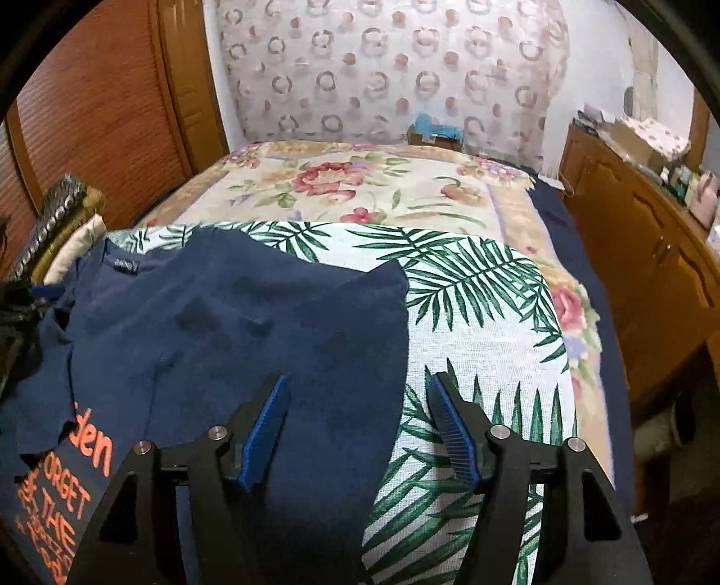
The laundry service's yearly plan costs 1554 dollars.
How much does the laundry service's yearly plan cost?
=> 1554 dollars
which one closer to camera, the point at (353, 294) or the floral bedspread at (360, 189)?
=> The point at (353, 294) is closest.
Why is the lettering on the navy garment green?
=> The lettering on the navy garment is actually orange, not green.
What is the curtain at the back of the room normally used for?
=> It is normally used to cover a window and block light or give privacy.
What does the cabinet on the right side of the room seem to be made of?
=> It seems to be made of brown wood.
